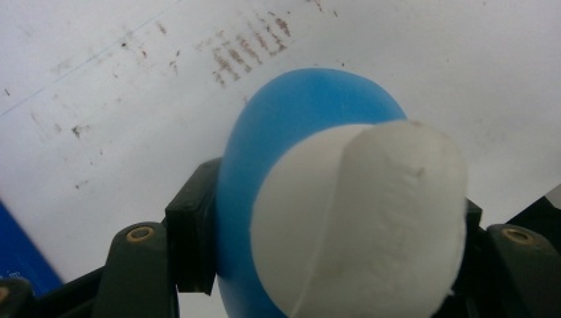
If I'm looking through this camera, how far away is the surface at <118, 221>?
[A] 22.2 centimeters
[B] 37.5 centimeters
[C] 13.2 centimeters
A
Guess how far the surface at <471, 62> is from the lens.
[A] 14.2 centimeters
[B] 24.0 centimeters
B
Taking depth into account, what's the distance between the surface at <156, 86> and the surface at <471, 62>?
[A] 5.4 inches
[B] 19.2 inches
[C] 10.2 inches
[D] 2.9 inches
C
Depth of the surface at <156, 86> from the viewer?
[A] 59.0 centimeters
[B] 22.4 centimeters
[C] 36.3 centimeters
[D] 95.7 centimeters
B
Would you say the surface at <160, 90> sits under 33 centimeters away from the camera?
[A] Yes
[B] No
A
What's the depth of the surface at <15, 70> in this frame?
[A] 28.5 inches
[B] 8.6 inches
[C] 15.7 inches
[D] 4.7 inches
B
